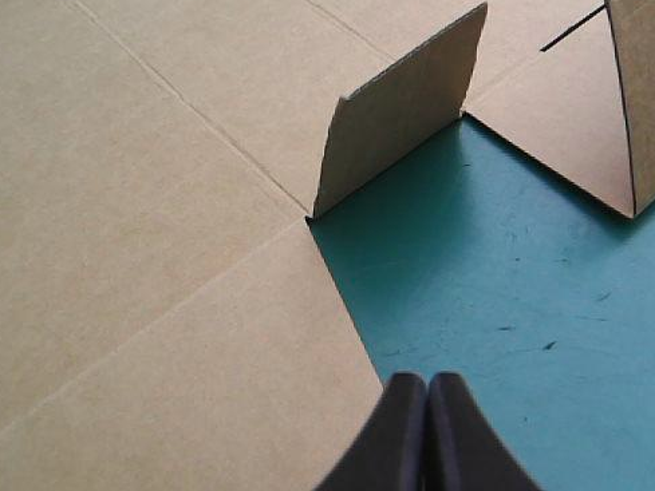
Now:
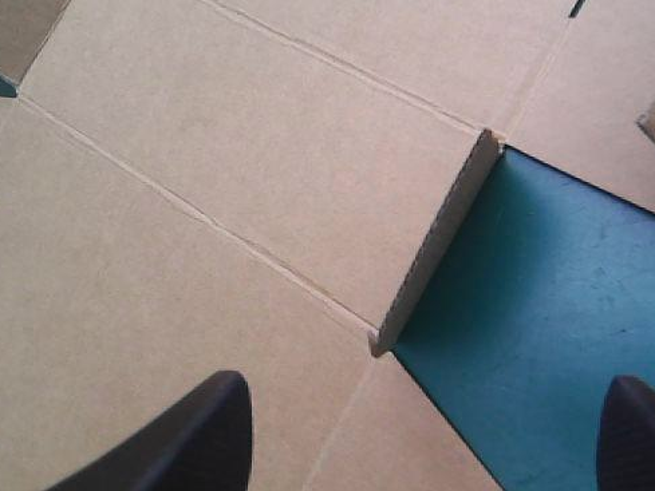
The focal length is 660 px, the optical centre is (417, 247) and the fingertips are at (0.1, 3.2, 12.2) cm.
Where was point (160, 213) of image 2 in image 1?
[132, 78]
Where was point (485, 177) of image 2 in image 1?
[439, 128]
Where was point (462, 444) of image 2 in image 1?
[343, 311]
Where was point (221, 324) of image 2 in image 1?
[148, 170]
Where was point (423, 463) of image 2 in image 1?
[300, 317]
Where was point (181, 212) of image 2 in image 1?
[153, 82]
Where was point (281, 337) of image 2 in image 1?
[204, 193]
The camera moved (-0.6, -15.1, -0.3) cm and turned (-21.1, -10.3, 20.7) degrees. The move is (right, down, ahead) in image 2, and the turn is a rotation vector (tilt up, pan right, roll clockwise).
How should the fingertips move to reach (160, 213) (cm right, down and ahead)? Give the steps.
Same point in image 1: (132, 78)
Lens distortion: small
With the camera's turn undone = (132, 78) rotated by (21.1, 10.3, -20.7) degrees = (144, -84)
Parallax in y = -84 − 213 = -297 px
Pixels from centre = -84 − 247 = -331 px
Depth = (focal length × move down − pixels from centre × move ahead) ÷ parallax = (660 × (-15.1) − (-331) × (-0.3)) ÷ (-297) = (-9966 − 99.3) ÷ (-297) = -10065.3 ÷ (-297) = 33.9 cm
Right of the camera = (x − centre x) × depth ÷ focal length = (160 − 417) × 33.9 ÷ 660 = -13.2 cm
Down from the camera = (y − centre y) × depth ÷ focal length = (213 − 247) × 33.9 ÷ 660 = -1.7 cm
From the fingertips = (right, down, depth) − fingertips = (-13.2, -1.7, 33.9) − (0.1, 3.2, 12.2) = (-13.3, -4.9, 21.7) cm
If I closed now, would that point be between the fingertips? no
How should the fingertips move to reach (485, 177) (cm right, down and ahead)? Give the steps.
Same point in image 1: (439, 128)
Lens distortion: small
With the camera's turn undone = (439, 128) rotated by (21.1, 10.3, -20.7) degrees = (470, -178)
Parallax in y = -178 − 177 = -355 px
Pixels from centre = -178 − 247 = -425 px
Depth = (focal length × move down − pixels from centre × move ahead) ÷ parallax = (660 × (-15.1) − (-425) × (-0.3)) ÷ (-355) = (-9966 − 127.5) ÷ (-355) = -10093.5 ÷ (-355) = 28.4 cm
Right of the camera = (x − centre x) × depth ÷ focal length = (485 − 417) × 28.4 ÷ 660 = 2.9 cm
Down from the camera = (y − centre y) × depth ÷ focal length = (177 − 247) × 28.4 ÷ 660 = -3.0 cm
From the fingertips = (right, down, depth) − fingertips = (2.9, -3.0, 28.4) − (0.1, 3.2, 12.2) = (2.8, -6.2, 16.2) cm
If I closed now, would that point be between the fingertips? no
